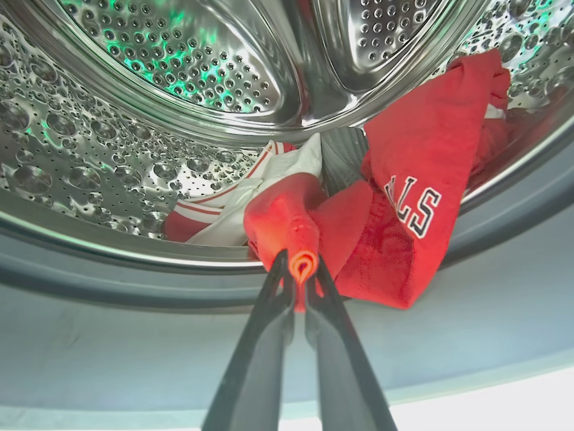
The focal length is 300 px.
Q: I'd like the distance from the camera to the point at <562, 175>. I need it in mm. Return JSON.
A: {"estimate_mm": 116}
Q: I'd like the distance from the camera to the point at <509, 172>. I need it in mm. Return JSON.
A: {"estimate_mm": 138}
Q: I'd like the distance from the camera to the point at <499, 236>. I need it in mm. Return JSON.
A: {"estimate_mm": 136}
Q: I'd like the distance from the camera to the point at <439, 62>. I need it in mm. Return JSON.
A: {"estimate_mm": 328}
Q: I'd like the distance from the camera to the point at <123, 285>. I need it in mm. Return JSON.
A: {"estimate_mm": 169}
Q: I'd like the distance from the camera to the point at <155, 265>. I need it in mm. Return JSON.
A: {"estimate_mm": 182}
